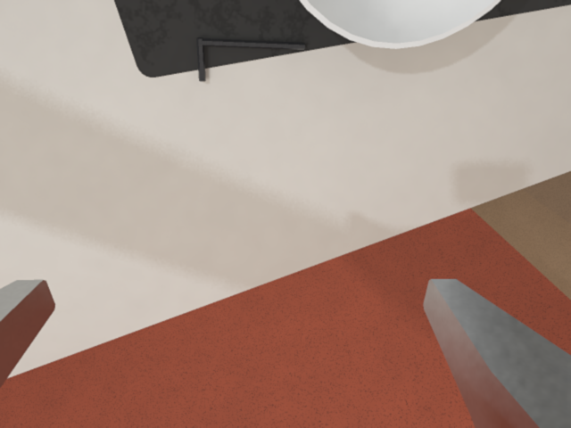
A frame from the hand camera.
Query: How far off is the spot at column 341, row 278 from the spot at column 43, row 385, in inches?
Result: 22.2 in
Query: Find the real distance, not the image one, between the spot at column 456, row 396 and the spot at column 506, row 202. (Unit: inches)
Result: 37.9 in
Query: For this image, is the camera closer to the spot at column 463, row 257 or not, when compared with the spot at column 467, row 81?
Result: No
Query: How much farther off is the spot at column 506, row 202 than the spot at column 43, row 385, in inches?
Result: 22.3 in
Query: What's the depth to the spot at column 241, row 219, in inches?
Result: 12.7 in
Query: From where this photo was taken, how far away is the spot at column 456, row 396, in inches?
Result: 17.8 in
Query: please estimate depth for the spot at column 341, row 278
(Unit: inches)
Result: 25.3 in
